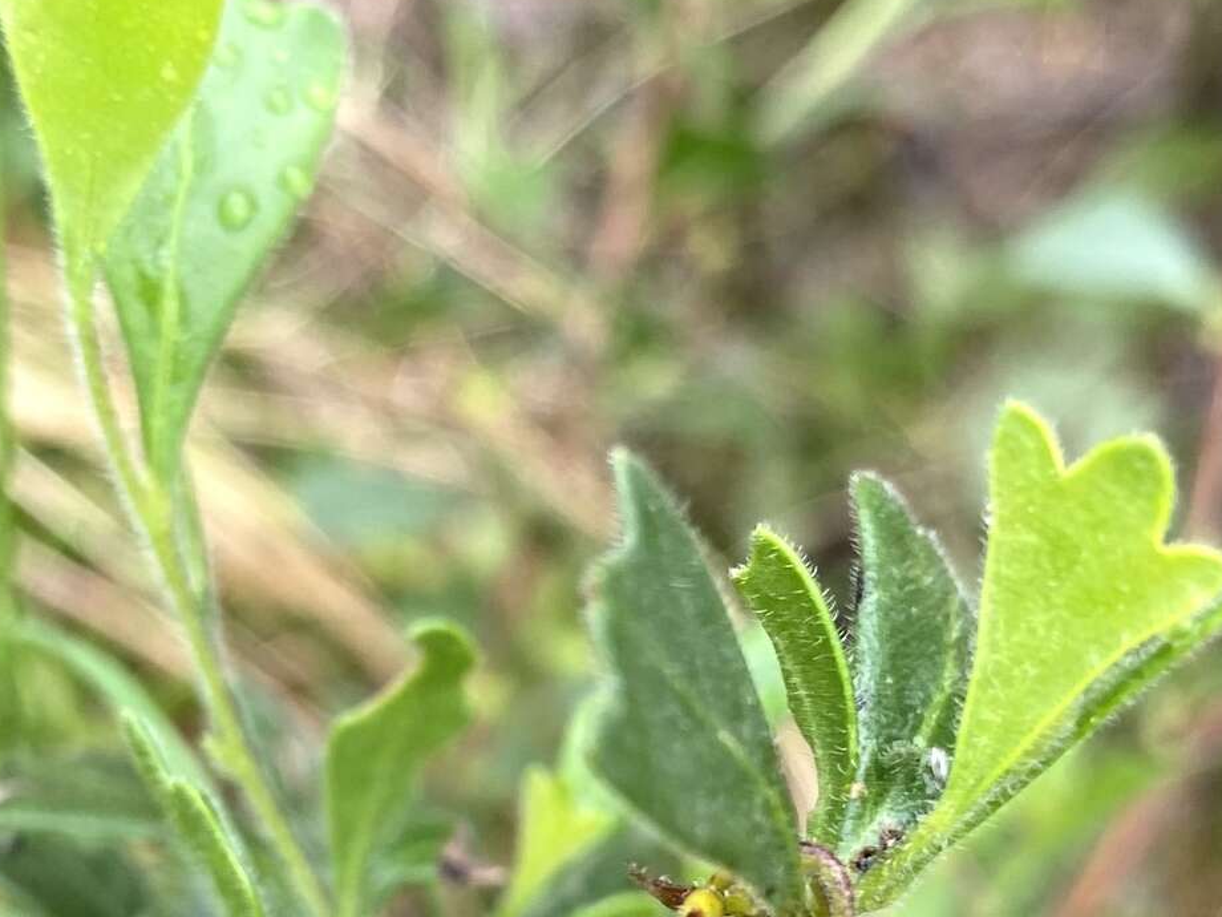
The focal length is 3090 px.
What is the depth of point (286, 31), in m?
0.123
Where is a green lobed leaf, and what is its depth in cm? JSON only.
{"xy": [219, 198], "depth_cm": 11.9}
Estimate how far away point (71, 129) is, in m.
0.109
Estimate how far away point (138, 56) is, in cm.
10.8
